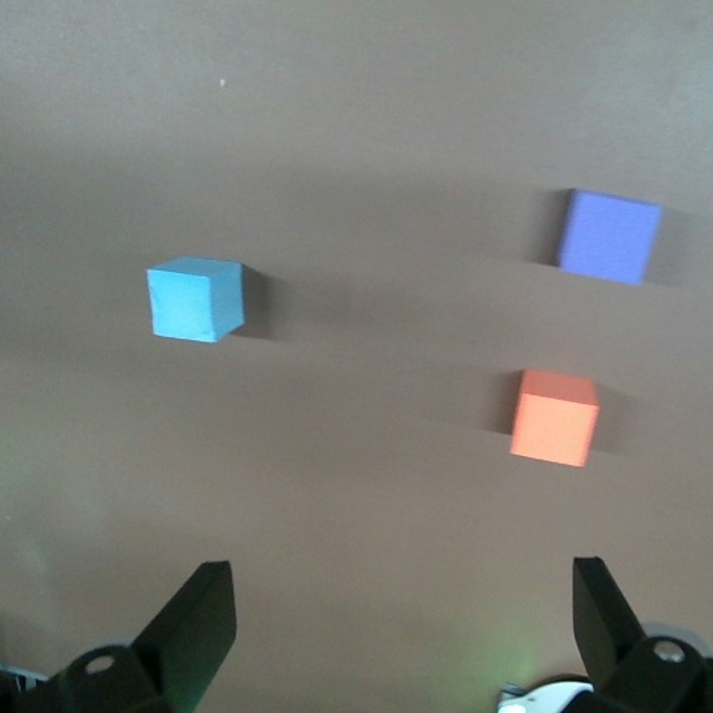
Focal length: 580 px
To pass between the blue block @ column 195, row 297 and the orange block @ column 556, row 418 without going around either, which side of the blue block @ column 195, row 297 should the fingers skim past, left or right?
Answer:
Right
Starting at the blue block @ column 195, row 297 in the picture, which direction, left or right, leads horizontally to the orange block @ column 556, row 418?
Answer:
Right
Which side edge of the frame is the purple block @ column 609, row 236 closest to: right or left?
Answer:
Right
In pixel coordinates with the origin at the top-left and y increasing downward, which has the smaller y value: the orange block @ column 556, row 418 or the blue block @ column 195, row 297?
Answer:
The blue block
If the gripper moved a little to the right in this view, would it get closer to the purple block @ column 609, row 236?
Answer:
Yes
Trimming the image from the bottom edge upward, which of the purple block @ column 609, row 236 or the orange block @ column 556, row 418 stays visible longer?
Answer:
The purple block
